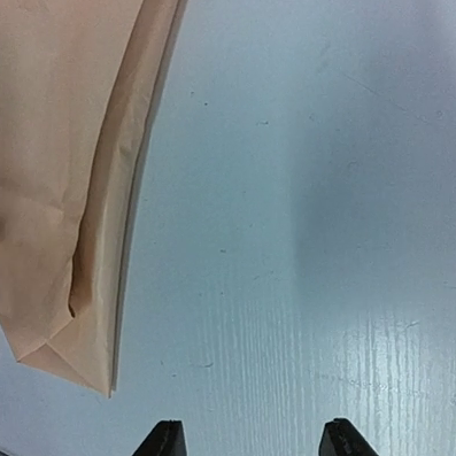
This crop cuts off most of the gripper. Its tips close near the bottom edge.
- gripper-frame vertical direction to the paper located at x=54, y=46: up
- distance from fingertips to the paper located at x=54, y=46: 24 centimeters
